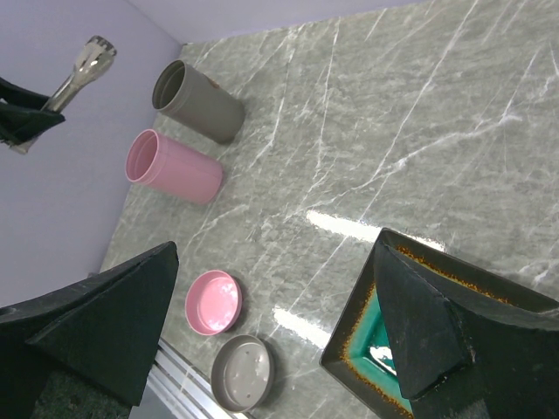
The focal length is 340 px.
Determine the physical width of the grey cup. 102mm
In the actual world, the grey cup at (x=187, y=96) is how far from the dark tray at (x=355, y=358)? 515mm
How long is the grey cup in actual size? 183mm
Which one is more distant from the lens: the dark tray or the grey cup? the grey cup
